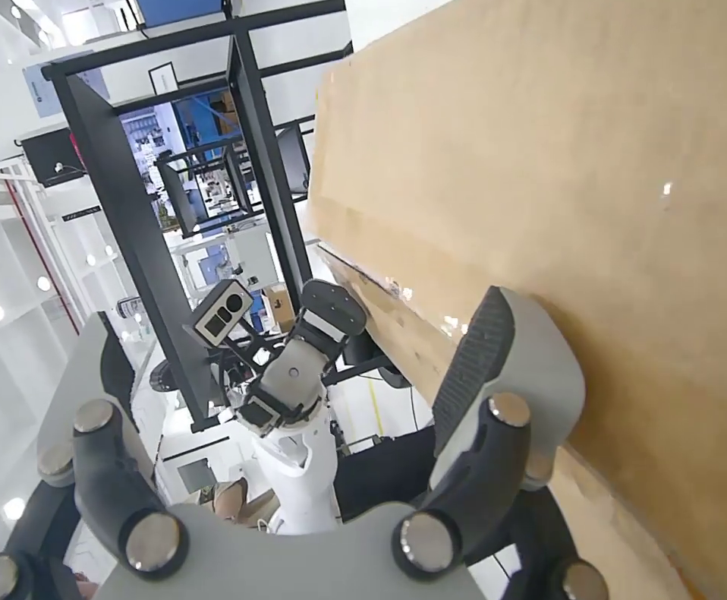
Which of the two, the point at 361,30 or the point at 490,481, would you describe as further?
the point at 361,30

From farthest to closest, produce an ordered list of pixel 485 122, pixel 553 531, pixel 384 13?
pixel 384 13 > pixel 485 122 > pixel 553 531

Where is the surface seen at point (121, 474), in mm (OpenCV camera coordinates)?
(-45, 33, 64)

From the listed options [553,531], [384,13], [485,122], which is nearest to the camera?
[553,531]

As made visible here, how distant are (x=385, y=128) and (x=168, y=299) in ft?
2.501

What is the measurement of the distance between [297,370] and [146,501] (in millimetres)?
251

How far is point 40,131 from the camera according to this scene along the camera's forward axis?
2513 millimetres

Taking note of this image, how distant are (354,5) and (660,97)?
22.68 inches

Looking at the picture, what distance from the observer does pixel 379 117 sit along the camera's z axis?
0.171m

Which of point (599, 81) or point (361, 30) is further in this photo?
point (361, 30)

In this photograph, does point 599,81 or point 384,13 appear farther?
point 384,13

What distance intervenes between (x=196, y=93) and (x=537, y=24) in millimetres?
1021

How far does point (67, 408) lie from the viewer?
7.4cm

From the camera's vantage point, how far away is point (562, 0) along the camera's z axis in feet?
0.267

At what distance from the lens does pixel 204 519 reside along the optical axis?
0.197 ft

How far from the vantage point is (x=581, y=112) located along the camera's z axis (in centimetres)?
8.4

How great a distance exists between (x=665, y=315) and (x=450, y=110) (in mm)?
85

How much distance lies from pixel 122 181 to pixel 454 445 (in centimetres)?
85.2

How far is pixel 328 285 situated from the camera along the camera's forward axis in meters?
0.292

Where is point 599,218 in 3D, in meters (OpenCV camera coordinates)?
(0.050, -0.017, 0.085)

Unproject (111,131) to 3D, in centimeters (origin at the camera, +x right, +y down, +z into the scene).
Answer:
(-54.5, -35.8, 69.7)

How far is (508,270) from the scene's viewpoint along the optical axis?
11.5 cm

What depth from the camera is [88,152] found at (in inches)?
22.21
